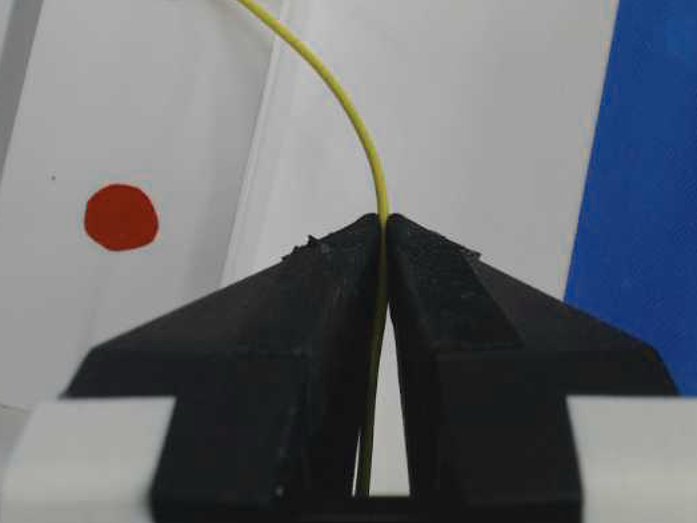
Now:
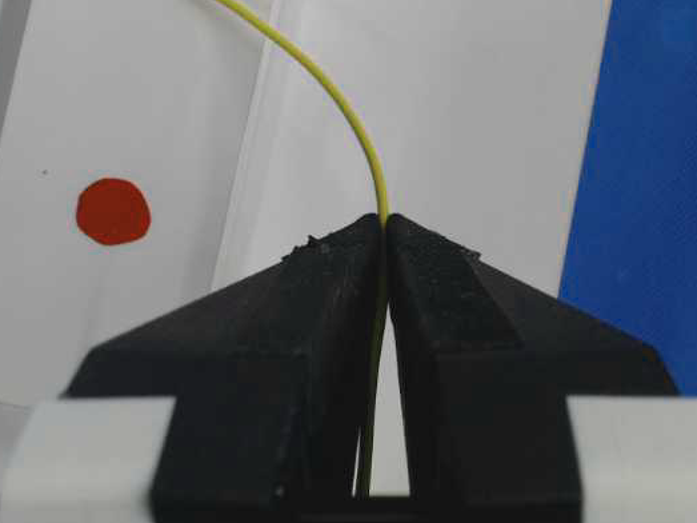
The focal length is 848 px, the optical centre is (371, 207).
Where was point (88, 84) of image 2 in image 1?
[97, 89]
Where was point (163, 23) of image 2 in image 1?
[172, 28]
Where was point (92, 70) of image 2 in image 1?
[101, 74]
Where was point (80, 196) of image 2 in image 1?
[89, 202]
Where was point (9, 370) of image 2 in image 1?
[15, 374]
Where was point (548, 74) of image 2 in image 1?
[553, 81]
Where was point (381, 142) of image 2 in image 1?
[387, 148]
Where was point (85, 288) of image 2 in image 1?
[92, 293]
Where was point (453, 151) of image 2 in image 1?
[459, 158]
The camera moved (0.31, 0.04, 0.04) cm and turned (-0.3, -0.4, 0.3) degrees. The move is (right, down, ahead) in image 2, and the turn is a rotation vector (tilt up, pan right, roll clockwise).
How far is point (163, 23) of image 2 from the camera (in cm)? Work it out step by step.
In image 1: (172, 28)
Lens distortion: small
With the camera's turn undone = (172, 28) rotated by (0.3, 0.4, -0.3) degrees = (177, 25)
Parallax in x = 177 − 163 = 14 px
Pixels from centre = 177 − 371 = -194 px
Depth = (focal length × move right − pixels from centre × move ahead) / parallax = (848 × 0.31 − (-194) × 0.04) / 14 = (262.88 − (-7.76)) / 14 = 270.64 / 14 = 19.3 cm
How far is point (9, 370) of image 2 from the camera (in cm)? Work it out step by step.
In image 1: (15, 374)
Lens distortion: small
With the camera's turn undone = (15, 374) rotated by (0.3, 0.4, -0.3) degrees = (23, 371)
Parallax in x = 23 − 9 = 14 px
Pixels from centre = 23 − 371 = -348 px
Depth = (focal length × move right − pixels from centre × move ahead) / parallax = (848 × 0.31 − (-348) × 0.04) / 14 = (262.88 − (-13.92)) / 14 = 276.8 / 14 = 19.8 cm
